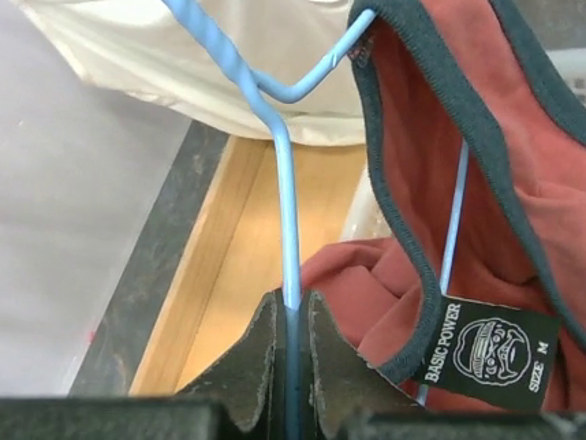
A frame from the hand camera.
Depth order question: does the spot at [560, 97] come after the spot at [205, 137] going away from the camera? Reply YES or NO. -> NO
Work out how far the spot at [350, 246] is from the camera's viewpoint. Spell it out. -> thirty-eight centimetres
Where along the depth axis is the spot at [336, 398], counting from the camera? Spell it out. -> eight centimetres
dist the spot at [205, 137] to the spot at [560, 97]? Spell it out. -> fifty-six centimetres
Along the viewing direction, how far away is the spot at [462, 130]? Spell it out. -> nineteen centimetres
Does the spot at [541, 215] or the spot at [310, 217] sit farther from the camera? -> the spot at [310, 217]
Measure how far the spot at [541, 215] and the spot at [350, 246] are from each other. Spell it out. -> seventeen centimetres
